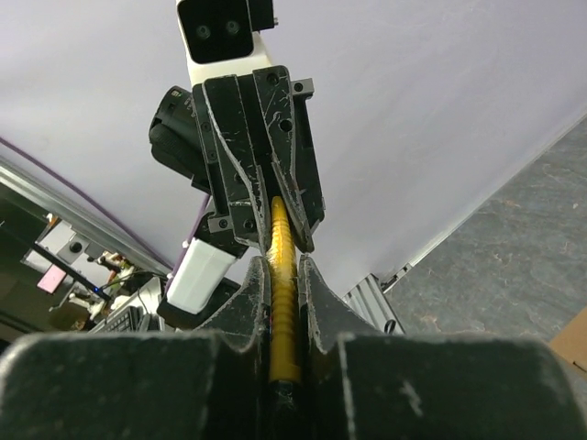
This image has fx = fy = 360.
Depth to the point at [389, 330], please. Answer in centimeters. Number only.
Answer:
73.6
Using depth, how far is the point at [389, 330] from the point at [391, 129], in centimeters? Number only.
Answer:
41.5
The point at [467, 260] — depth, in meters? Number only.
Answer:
0.705
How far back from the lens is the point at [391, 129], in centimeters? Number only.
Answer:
74.2
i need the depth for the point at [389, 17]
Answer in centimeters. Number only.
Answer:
64.5
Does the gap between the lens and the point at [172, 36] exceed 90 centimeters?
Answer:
no
